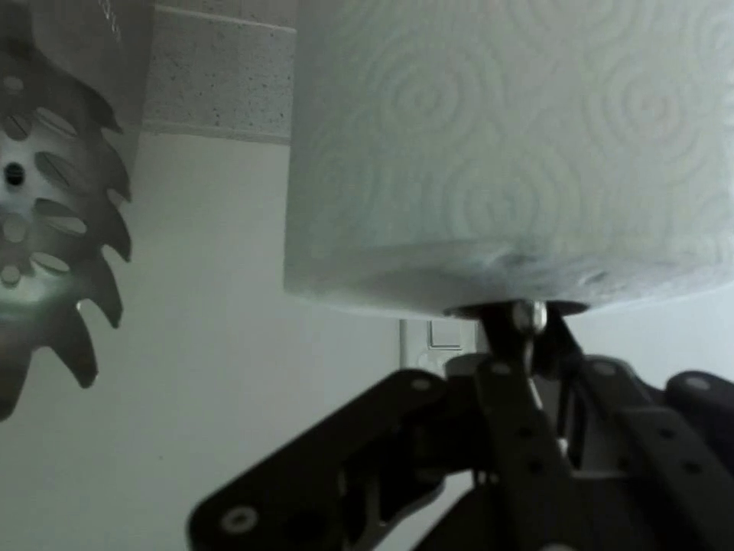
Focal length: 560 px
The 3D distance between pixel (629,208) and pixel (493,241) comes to 2.9 cm.
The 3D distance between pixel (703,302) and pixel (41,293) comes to 62.2 cm.
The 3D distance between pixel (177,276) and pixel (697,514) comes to 42.7 cm.
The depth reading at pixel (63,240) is 16.4 cm.
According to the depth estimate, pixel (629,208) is 10.9 cm from the camera.
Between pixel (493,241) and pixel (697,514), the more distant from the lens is pixel (493,241).
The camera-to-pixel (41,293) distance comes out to 16.0 cm.
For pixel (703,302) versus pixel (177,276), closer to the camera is pixel (177,276).
